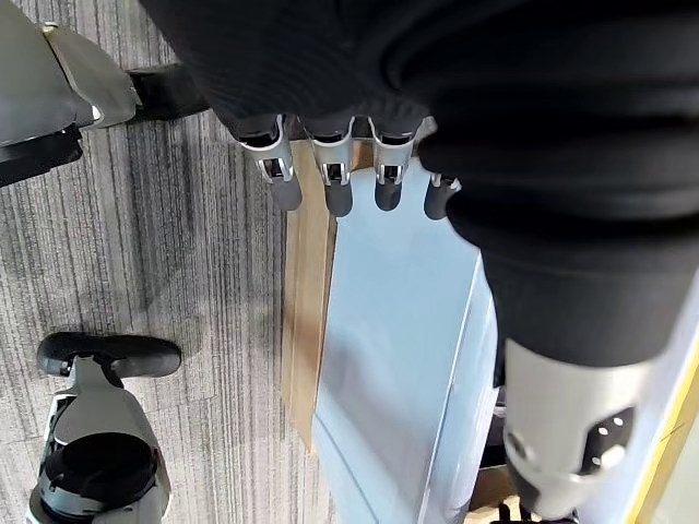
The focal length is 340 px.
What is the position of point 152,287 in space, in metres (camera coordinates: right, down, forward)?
(-0.333, 0.010, 0.557)

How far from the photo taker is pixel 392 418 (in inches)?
11.87

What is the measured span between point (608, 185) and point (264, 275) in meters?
0.616

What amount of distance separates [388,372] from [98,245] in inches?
19.08

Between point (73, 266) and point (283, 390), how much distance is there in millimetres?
403

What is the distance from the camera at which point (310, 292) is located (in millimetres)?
528

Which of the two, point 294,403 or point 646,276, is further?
point 294,403

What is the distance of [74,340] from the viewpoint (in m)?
0.520

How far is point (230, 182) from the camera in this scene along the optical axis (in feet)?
1.833

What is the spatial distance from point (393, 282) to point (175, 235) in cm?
41.1

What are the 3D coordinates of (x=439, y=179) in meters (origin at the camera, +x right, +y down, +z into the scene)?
(0.036, -0.045, 0.150)

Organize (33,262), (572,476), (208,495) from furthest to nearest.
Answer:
(208,495) → (33,262) → (572,476)

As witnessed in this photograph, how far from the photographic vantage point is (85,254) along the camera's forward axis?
514mm

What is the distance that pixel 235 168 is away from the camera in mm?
556

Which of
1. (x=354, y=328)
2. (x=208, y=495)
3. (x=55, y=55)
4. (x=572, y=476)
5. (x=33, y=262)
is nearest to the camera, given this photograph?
(x=572, y=476)

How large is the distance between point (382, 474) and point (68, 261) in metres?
0.534

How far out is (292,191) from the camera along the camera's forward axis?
6.50 inches

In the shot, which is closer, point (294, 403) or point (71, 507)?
point (71, 507)

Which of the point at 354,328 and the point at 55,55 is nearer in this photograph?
the point at 55,55

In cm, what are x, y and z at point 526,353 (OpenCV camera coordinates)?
(3.2, 1.4, 6.5)

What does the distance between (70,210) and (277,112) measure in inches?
22.49

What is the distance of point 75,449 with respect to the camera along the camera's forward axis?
10.76 inches

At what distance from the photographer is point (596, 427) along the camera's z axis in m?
0.064
